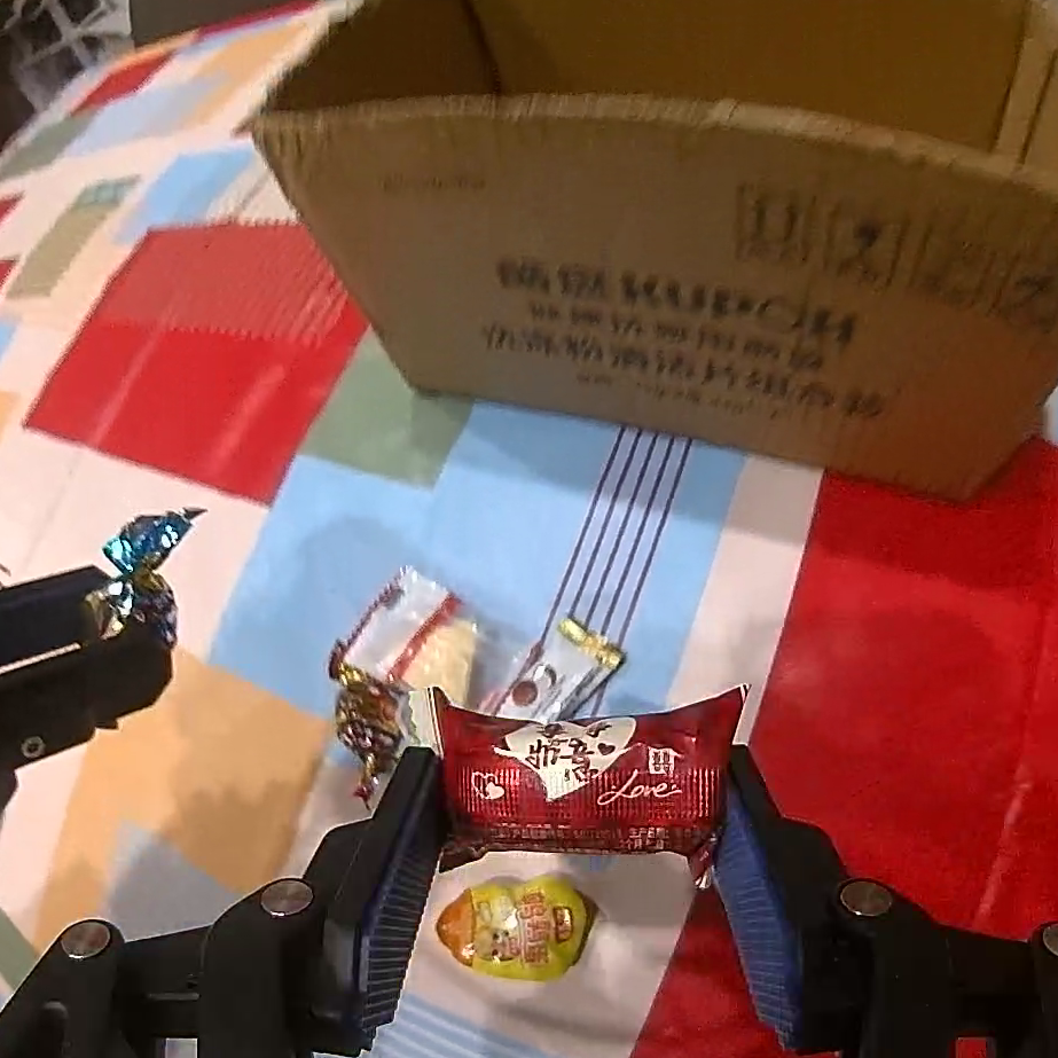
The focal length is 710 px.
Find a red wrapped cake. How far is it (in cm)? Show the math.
Position in the image: (588, 782)
Endpoints: (444, 780), (724, 779)
Size in the image = sqrt((724 - 444)^2 + (780 - 779)^2) = 280 px
True size: about 4.4 cm
Distance from the camera = focal length * true size / size in the image = 710 * 4.4 / 280 = 11.2 cm
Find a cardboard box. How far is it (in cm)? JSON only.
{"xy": [714, 277], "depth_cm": 16.9}
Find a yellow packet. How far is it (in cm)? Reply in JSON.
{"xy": [522, 931], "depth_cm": 20.0}
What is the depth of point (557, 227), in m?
0.168
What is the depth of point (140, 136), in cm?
48.1
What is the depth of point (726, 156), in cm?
12.9
